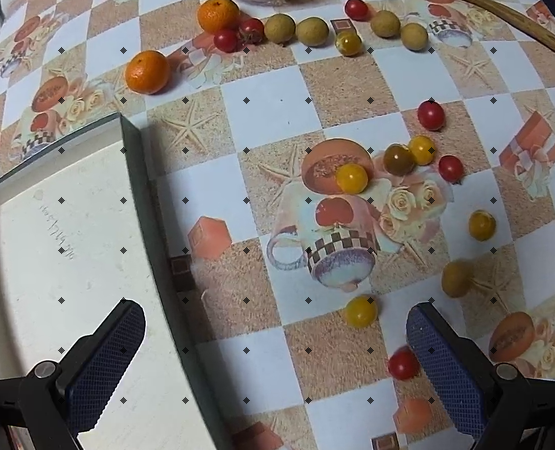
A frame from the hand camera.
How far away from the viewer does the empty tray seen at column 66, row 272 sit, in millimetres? 217 mm
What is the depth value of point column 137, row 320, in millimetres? 101 mm
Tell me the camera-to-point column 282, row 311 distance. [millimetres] 211 mm
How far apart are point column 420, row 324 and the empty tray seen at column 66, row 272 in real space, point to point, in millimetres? 253 mm
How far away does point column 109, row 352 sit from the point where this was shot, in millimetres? 80 mm
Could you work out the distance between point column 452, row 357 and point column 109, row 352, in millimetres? 99 mm
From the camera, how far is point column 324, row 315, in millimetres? 209 mm
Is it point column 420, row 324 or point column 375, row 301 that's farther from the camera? point column 375, row 301
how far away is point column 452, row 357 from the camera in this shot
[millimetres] 73 mm
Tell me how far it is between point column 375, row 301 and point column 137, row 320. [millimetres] 160 mm
